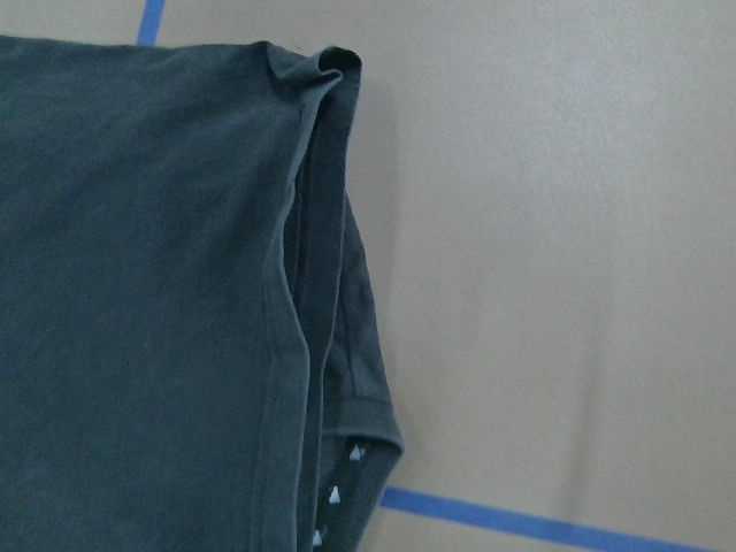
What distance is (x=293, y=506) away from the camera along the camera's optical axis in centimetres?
22.7

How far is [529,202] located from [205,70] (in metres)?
0.172

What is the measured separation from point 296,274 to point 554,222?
0.124m

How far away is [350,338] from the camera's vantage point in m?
0.240

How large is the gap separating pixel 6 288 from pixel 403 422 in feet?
0.664

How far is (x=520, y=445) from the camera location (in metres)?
0.239

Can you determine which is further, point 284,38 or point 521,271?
point 284,38

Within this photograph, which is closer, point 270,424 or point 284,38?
point 270,424

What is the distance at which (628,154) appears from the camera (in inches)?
9.95

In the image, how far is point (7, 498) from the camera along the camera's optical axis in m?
0.246

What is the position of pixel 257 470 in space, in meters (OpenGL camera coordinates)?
(-0.050, -0.088, -0.239)

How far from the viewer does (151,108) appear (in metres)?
0.265

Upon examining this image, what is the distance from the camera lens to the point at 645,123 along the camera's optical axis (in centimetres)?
25.4

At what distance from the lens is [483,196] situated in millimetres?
254

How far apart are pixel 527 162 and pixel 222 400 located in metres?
0.181

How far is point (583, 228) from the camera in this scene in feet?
0.818

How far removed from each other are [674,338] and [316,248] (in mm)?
168

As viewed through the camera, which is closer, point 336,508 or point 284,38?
point 336,508

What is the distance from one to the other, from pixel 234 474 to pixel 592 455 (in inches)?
6.32

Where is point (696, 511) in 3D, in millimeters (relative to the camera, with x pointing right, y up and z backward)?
(143, -104, -231)

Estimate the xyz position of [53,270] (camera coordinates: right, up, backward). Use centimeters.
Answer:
(-15.4, 0.2, -25.8)
